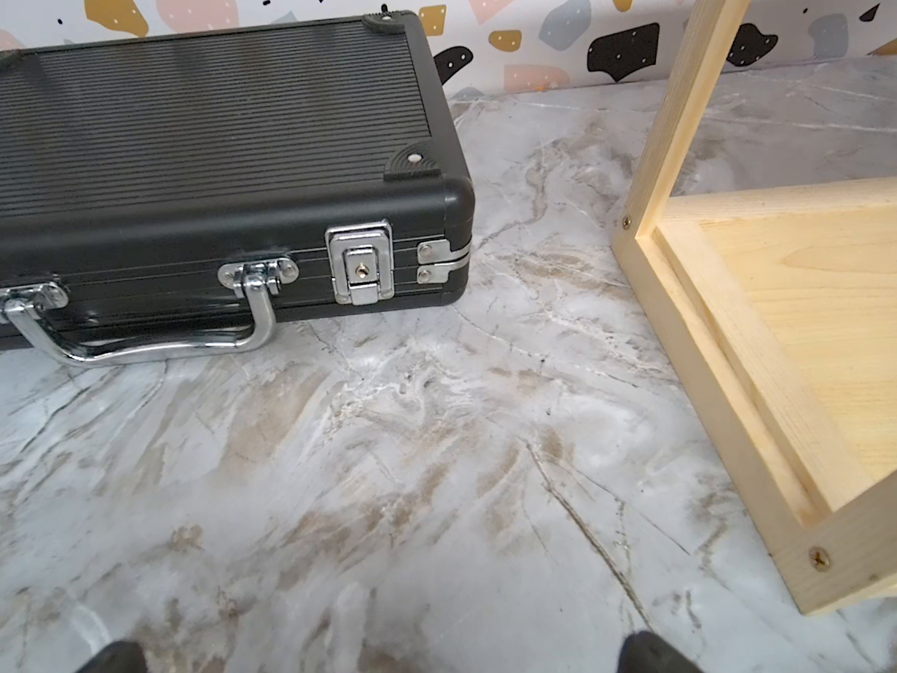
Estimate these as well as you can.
- State the gripper-frame displacement from the fingertips to the black hard case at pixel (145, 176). [centimeters] Round it. Answer in JSON. Use signs: + is right and up and forward.
- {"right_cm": -11, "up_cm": 6, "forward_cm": 18}
